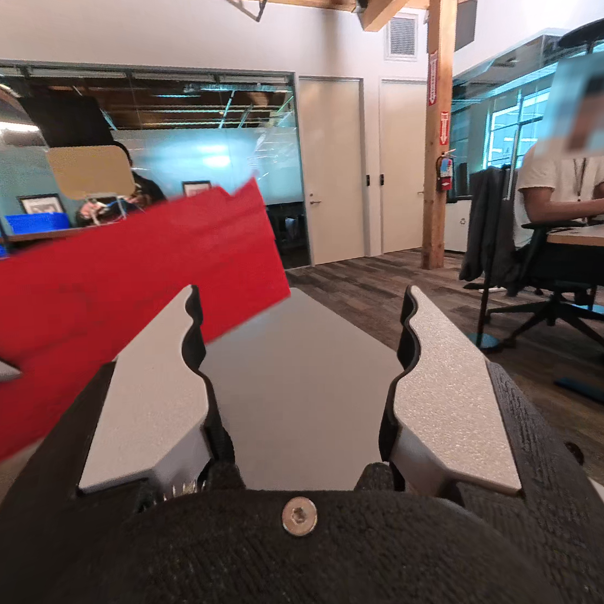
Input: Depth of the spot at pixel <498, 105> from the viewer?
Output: 4.48 m
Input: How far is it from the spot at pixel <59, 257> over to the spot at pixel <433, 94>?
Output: 3.85 m
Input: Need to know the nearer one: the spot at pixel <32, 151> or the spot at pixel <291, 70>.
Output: The spot at pixel <32, 151>
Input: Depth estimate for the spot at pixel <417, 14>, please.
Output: 4.04 m
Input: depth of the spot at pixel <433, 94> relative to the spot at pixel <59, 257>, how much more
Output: 2.90 m
